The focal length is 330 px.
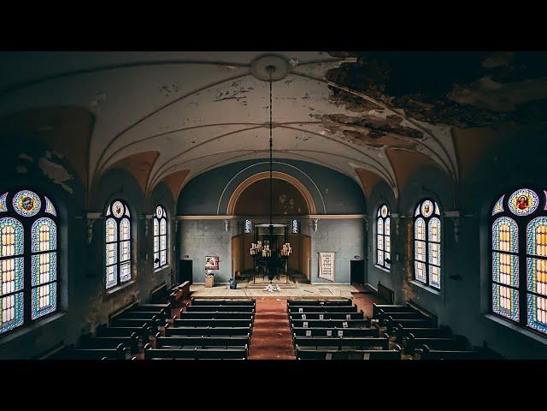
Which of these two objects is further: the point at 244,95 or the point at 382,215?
the point at 382,215

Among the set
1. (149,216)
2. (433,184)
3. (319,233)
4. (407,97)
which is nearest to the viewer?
(407,97)

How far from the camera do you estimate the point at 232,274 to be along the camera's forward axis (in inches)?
805

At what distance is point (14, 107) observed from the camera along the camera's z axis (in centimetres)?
671

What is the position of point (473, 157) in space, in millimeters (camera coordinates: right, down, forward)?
(5916, -1425, 9742)

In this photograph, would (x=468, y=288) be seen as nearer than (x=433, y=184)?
Yes

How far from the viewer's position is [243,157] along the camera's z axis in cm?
1884

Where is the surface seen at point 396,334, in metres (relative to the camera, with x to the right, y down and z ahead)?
(4.10, 4.30, 11.02)

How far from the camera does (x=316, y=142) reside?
1473cm

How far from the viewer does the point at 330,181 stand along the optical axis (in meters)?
20.2

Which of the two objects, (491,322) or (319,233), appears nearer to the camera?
(491,322)

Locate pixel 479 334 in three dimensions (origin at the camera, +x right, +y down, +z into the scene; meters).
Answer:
(6.02, 3.75, 9.63)

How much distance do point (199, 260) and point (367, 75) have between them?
16.0 metres

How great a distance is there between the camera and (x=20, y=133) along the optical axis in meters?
7.77

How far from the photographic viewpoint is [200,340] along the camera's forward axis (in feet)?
30.8

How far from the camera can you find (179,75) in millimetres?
7438

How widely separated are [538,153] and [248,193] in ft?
57.6

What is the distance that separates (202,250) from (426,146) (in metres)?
14.3

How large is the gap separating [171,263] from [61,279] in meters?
9.20

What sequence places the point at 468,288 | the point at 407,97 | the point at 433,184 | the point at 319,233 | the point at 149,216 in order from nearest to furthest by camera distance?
the point at 407,97 < the point at 468,288 < the point at 433,184 < the point at 149,216 < the point at 319,233

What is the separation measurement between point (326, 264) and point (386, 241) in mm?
4135

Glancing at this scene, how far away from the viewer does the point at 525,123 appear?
7.67 metres

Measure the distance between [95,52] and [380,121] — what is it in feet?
25.5
